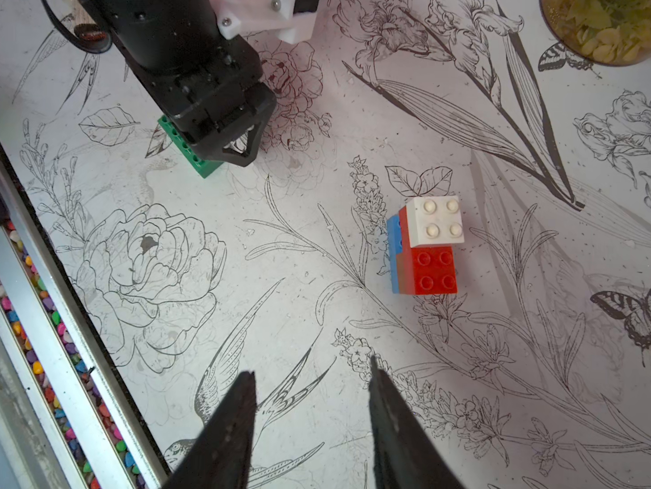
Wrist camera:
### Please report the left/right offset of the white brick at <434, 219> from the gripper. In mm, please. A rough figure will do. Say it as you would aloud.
right eighty-four millimetres

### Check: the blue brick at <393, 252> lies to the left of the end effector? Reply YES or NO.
NO

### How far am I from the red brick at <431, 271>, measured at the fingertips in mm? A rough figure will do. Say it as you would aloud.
one hundred fifty-four millimetres

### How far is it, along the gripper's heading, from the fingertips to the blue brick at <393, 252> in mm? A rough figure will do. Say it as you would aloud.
one hundred sixty-four millimetres

